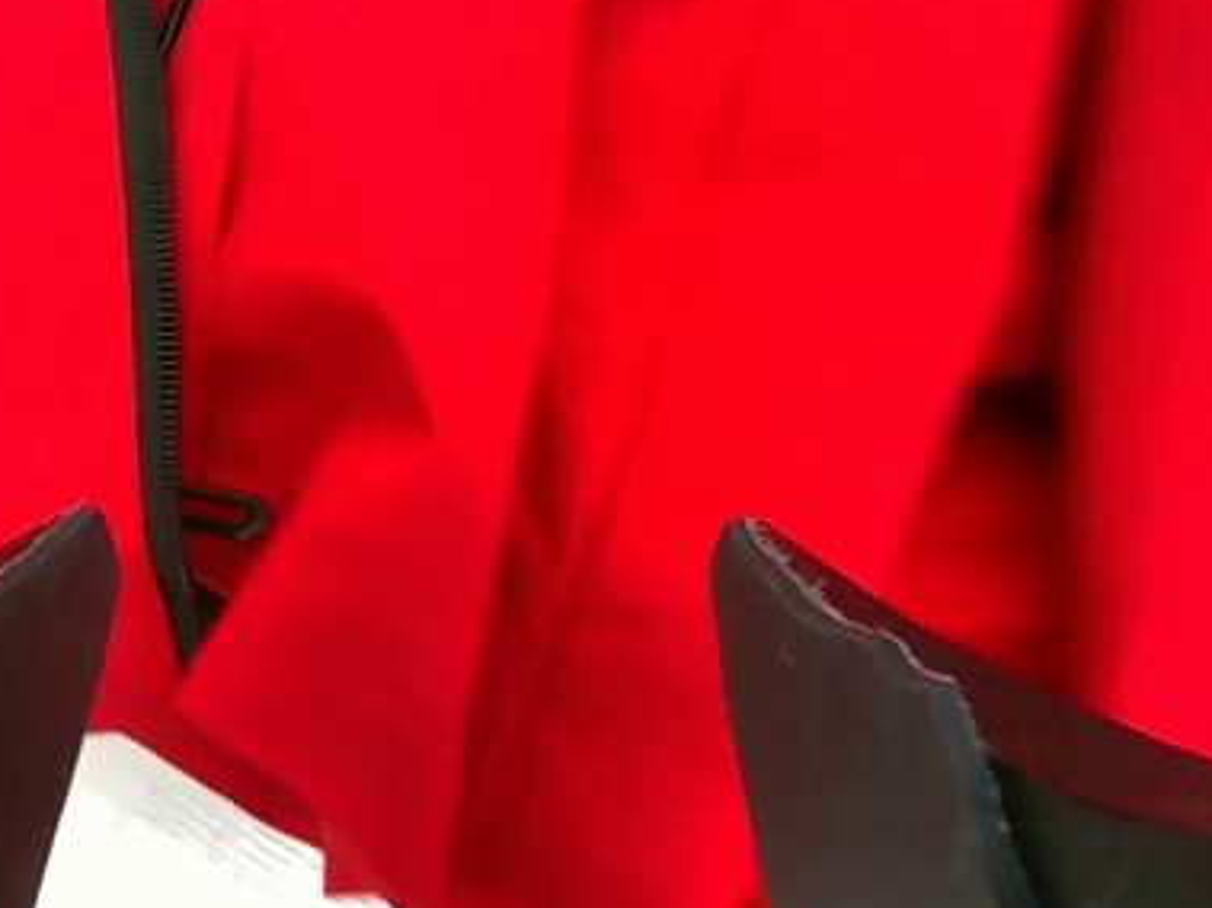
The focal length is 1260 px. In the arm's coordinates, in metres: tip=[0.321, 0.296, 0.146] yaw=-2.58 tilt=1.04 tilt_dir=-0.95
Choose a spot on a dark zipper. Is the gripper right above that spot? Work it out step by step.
Dark zipper: pixel (132, 164)
Where the gripper would land: (439, 553)
Error right in the image ≈ -0.048 m
Error up in the image ≈ 0.060 m
Image right, in the arm's axes = (cos(yaw), sin(yaw)) = (cos(-2.58), sin(-2.58)) = (-0.846, -0.533)
Image up, in the arm's axes = (-sin(yaw), cos(yaw)) = (0.533, -0.846)
Move = error right · image right + error up · image up = -0.048 · (-0.846, -0.533) + 0.060 · (0.533, -0.846) = (0.073, -0.025) m
Goal = tip + move = (0.321, 0.296) + (0.073, -0.025) = (0.394, 0.271) m
Distance to move = √(0.073² + (-0.025)²) = 0.077 m
Lined up (within 0.02 m)? 0.077 ≥ 0.02, so no
